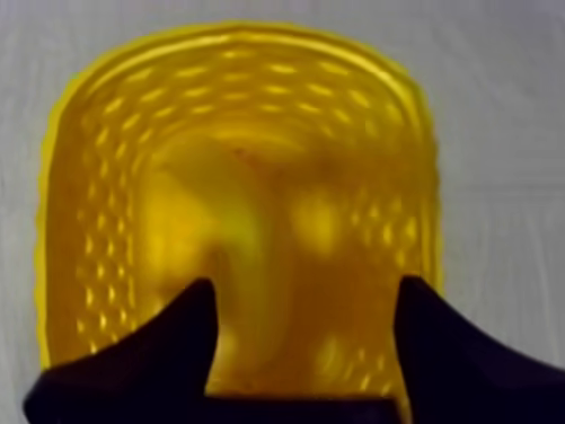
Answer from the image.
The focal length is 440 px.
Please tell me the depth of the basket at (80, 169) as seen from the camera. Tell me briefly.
Roughly 0.191 meters from the viewpoint.

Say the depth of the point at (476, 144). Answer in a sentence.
The camera is 0.302 meters from the point at (476, 144).

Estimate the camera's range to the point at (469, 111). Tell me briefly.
Maybe 0.305 meters.

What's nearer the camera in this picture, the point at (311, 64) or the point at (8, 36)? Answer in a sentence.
The point at (311, 64) is closer to the camera.

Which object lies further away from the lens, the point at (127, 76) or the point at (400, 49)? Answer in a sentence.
The point at (400, 49) is more distant.

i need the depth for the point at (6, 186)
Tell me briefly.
0.271 meters.

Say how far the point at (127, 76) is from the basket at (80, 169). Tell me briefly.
About 0.049 meters, straight-line.

